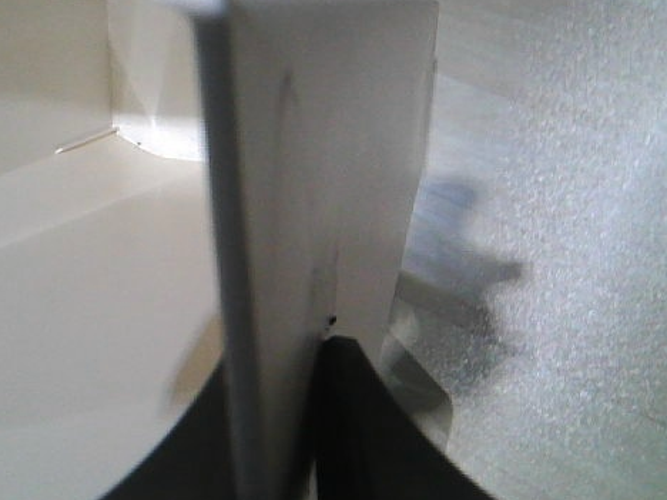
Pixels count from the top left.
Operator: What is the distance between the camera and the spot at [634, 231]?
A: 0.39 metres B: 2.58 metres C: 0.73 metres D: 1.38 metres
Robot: C
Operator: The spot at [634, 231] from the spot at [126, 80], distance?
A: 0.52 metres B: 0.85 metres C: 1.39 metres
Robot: A
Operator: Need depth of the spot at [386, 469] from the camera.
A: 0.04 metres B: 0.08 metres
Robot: B
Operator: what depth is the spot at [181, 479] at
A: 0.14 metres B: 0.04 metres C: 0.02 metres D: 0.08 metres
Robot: D
